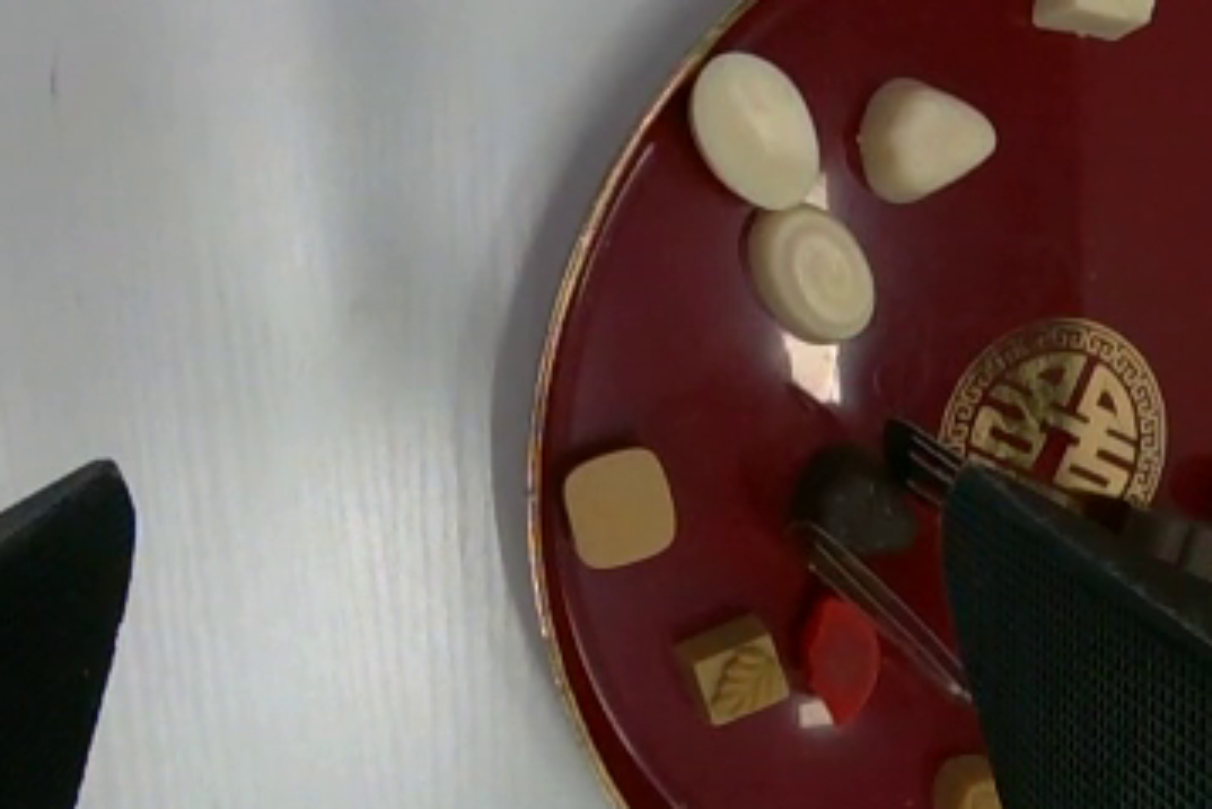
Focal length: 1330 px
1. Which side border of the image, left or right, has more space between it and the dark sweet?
left
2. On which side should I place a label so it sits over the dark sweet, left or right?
right
